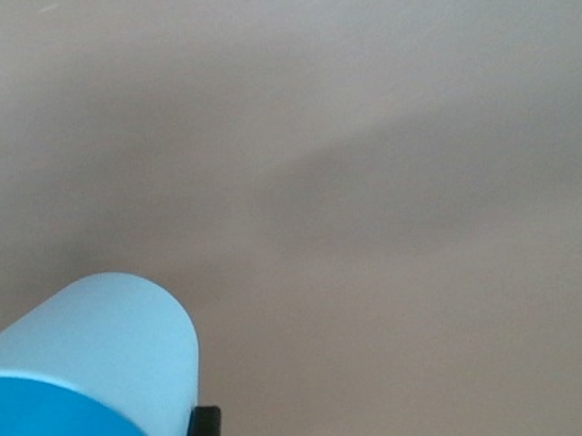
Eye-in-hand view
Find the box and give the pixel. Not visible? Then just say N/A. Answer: N/A
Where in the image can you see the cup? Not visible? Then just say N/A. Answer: x=49, y=409
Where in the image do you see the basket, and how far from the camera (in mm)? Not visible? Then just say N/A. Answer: N/A
